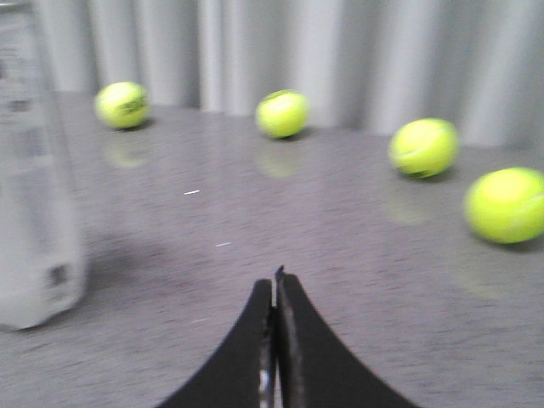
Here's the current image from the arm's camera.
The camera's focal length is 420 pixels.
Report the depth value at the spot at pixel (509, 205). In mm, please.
Around 358 millimeters.
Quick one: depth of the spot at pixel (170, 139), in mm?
611 millimeters or so.
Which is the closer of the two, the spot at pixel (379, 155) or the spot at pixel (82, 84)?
It looks like the spot at pixel (379, 155) is nearer.
